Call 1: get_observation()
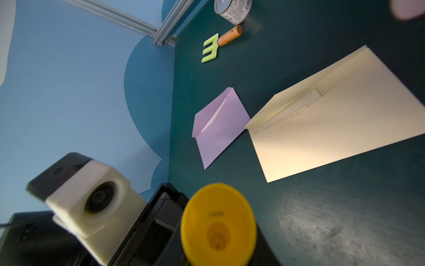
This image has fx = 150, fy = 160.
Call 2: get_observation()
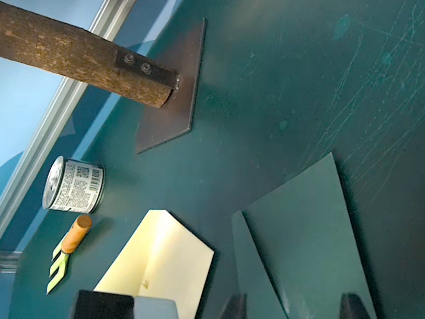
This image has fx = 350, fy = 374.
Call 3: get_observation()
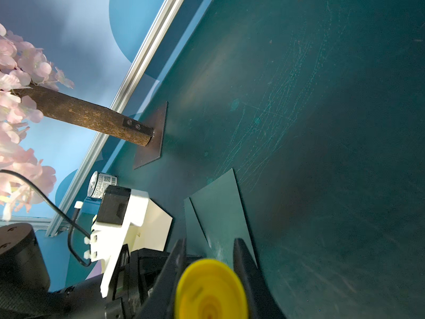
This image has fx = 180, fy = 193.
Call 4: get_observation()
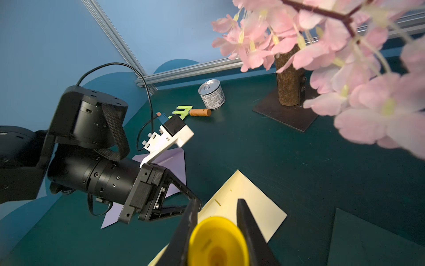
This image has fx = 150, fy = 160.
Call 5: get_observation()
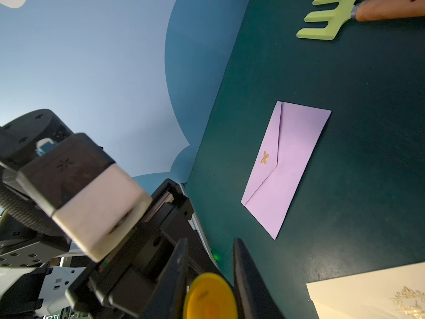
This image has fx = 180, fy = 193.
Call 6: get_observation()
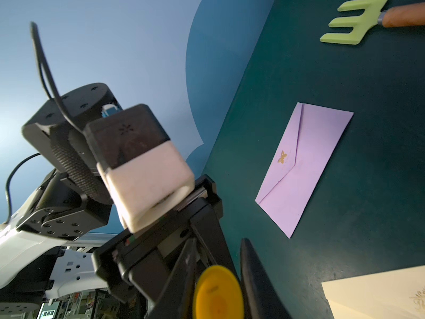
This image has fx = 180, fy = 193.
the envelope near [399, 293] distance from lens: 0.200m
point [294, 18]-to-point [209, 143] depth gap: 0.239m
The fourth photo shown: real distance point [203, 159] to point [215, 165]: 0.039m
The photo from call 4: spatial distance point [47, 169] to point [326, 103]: 0.299m
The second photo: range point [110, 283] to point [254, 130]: 0.231m
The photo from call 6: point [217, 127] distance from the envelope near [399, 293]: 0.540m
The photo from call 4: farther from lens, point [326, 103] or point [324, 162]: point [324, 162]
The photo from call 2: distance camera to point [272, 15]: 0.335m
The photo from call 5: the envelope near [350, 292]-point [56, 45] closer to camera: the envelope near [350, 292]
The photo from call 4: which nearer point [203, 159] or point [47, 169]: point [47, 169]
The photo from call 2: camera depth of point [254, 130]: 0.317m
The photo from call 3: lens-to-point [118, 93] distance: 0.508m
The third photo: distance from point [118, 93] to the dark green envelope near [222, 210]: 0.464m
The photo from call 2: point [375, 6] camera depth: 0.231m
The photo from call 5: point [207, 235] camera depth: 0.514m
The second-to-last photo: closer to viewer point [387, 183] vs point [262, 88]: point [387, 183]
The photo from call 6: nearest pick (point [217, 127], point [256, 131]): point [256, 131]
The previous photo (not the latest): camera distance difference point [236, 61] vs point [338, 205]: 0.276m
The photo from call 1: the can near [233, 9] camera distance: 0.349m
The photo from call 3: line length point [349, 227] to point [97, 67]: 0.596m
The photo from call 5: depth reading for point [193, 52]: 0.528m
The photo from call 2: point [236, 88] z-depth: 0.359m
